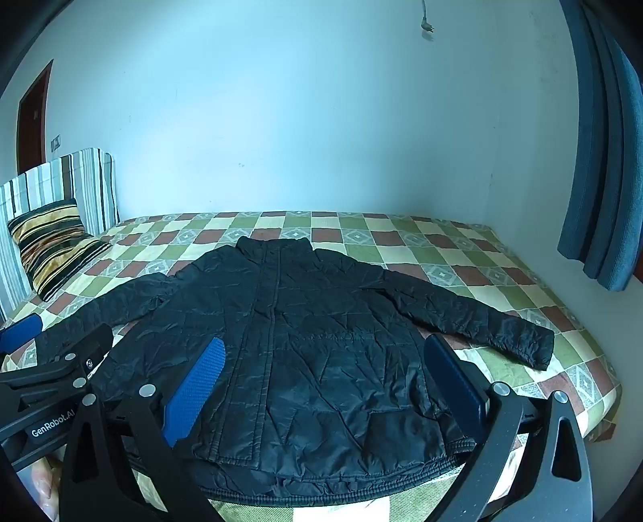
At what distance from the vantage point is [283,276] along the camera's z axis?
0.551 m

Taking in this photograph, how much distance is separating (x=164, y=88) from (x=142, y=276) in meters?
0.980

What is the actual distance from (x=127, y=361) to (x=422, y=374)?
0.461m

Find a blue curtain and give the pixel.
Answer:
(603, 161)

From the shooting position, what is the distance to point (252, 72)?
0.747 m

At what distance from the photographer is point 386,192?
0.939 metres

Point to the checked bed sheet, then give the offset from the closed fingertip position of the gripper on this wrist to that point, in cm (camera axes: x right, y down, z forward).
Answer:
(442, 249), offset (37.9, -9.5, 59.5)

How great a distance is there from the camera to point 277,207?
3.261 feet

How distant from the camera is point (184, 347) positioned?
33.4 centimetres

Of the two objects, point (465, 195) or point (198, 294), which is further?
point (465, 195)

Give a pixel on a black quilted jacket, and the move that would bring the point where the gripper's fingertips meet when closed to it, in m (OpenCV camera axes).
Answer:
[322, 313], offset (-0.006, 0.048, 0.316)

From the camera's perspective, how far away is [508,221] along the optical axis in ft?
2.571

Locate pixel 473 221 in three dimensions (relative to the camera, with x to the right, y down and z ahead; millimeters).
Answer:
(685, -213, 962)

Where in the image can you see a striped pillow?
(52,241)

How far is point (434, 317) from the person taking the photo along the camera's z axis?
0.427 meters

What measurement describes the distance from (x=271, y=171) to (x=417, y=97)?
26.85 inches

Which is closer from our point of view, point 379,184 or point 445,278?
point 445,278

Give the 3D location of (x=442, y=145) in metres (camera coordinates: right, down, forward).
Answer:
(0.487, -0.504, 0.835)

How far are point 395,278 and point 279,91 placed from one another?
84.7 cm

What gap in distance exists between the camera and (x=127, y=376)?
0.255 meters

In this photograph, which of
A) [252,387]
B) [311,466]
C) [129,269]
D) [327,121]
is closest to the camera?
[311,466]
